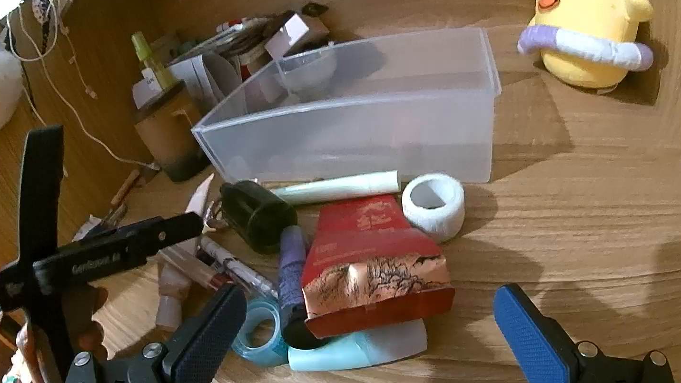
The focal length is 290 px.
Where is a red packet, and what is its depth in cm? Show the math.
Position in the image: (373, 270)
Endpoints: (303, 275), (439, 248)
Apparent size = √((439 - 303)² + (275 - 248)²) = 139 px
Real size ≈ 5.5 cm
Distance from the camera = focal length · real size / apparent size = 290 · 5.5 / 139 = 11.5 cm
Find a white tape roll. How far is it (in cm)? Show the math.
Position in the image: (434, 199)
Endpoints: (408, 184), (462, 222)
Apparent size = √((462 - 408)² + (222 - 184)²) = 66 px
Real size ≈ 4.1 cm
Distance from the camera = focal length · real size / apparent size = 290 · 4.1 / 66 = 18.0 cm
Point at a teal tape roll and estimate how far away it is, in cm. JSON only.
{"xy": [267, 355], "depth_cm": 13.5}
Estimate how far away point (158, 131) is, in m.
0.281
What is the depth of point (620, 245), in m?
0.132
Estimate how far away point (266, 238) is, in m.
0.191
